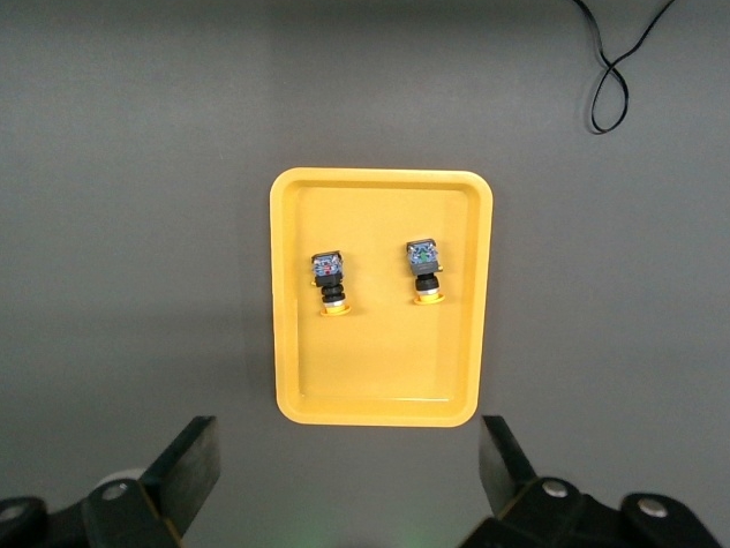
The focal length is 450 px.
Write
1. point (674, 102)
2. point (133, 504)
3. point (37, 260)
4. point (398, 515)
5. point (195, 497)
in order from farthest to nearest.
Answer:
point (398, 515), point (37, 260), point (674, 102), point (195, 497), point (133, 504)

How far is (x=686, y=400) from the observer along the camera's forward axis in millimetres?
603

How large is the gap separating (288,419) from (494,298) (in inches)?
12.98

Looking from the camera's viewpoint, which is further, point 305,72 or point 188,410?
point 188,410

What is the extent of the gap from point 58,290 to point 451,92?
57.0cm

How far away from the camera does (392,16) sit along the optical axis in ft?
1.69

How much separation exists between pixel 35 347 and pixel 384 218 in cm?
51.2

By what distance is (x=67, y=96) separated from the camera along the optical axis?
0.54 meters

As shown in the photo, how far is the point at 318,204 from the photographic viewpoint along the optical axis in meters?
0.56

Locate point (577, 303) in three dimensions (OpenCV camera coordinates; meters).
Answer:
(0.278, 0.039, 0.579)

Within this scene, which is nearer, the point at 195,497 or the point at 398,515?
the point at 195,497

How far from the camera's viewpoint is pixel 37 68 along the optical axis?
1.767ft

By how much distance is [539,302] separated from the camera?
0.58m

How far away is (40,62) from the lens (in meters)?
0.54

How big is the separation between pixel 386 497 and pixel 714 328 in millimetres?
506

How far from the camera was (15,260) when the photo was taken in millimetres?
589

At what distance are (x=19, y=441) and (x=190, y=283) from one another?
1.187ft

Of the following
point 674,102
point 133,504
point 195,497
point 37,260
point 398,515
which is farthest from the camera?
point 398,515

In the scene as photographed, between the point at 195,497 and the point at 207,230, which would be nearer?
the point at 195,497

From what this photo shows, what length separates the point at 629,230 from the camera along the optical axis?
55.7 centimetres

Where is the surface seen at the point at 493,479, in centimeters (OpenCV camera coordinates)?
(3.8, 6.1, 13.1)

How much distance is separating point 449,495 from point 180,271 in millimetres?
493

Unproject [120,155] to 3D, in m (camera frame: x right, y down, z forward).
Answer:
(-0.305, -0.148, 0.557)
